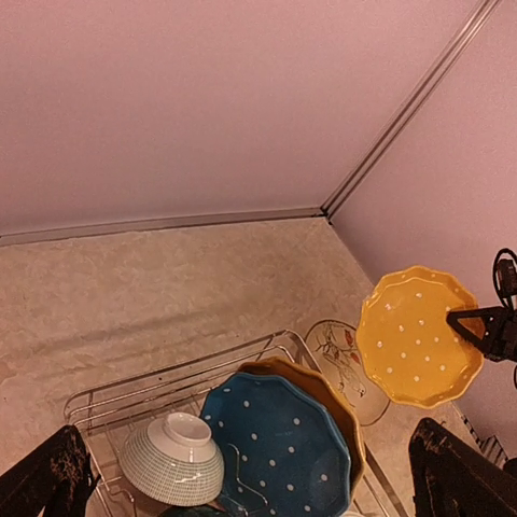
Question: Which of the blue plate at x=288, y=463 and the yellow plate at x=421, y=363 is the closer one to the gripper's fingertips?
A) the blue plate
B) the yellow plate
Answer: A) the blue plate

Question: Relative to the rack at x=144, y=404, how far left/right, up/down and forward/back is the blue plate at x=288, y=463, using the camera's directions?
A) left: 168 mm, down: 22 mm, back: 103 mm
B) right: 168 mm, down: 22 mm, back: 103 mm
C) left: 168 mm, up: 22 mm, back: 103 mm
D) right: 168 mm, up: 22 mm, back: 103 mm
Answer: B) right: 168 mm, down: 22 mm, back: 103 mm

